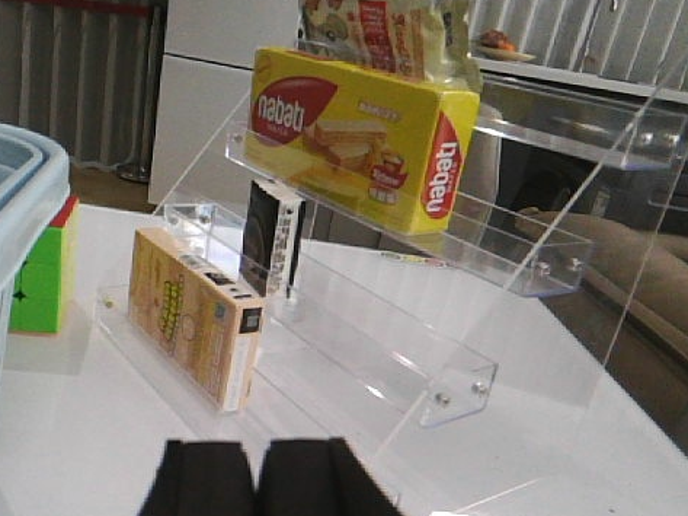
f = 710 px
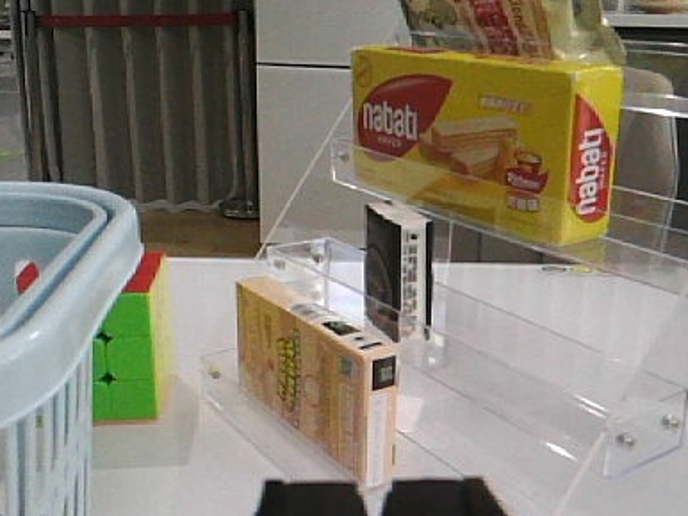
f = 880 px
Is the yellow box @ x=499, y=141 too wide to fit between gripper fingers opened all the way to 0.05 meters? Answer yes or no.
Yes

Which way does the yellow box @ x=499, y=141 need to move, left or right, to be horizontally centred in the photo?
Left

